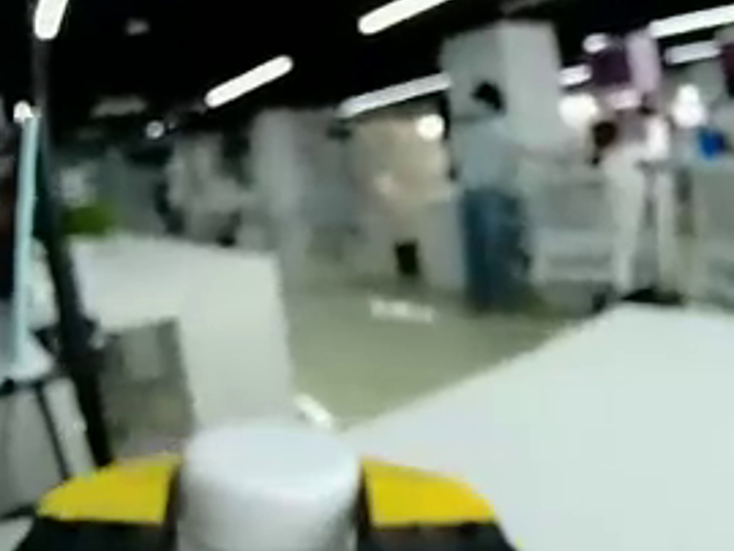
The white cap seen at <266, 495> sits 0.10 m from the camera.
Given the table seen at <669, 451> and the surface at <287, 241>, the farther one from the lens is the surface at <287, 241>.
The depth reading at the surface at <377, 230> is 5.10 m.
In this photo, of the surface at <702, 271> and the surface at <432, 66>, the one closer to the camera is the surface at <702, 271>.
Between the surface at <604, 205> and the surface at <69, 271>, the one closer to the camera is the surface at <69, 271>.
